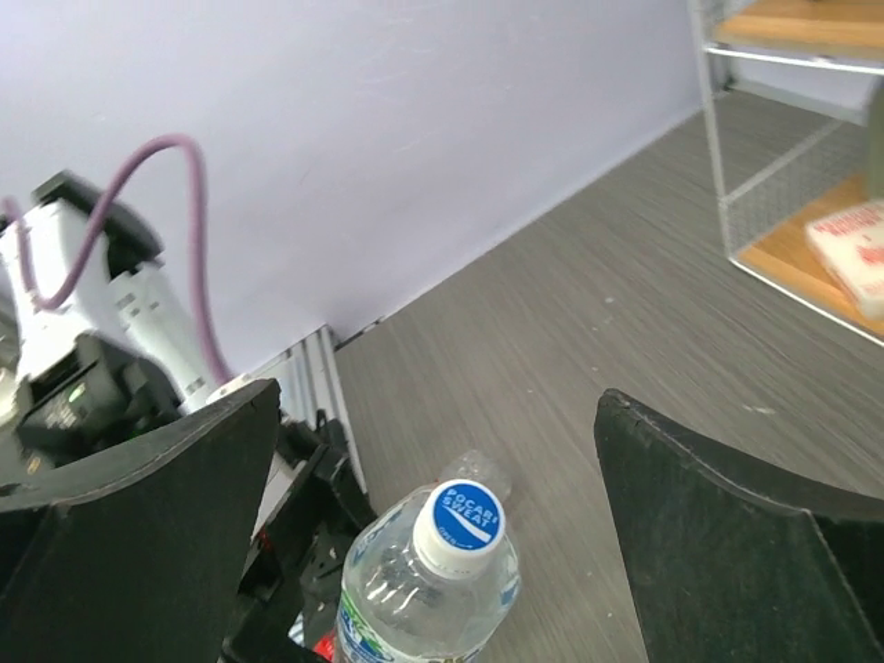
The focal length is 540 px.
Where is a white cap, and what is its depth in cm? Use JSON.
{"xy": [459, 535], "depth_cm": 18.3}
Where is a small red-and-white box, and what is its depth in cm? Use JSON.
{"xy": [846, 238], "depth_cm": 48.3}
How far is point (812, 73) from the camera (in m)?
0.67
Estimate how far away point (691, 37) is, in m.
0.77
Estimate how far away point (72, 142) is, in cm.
63.3
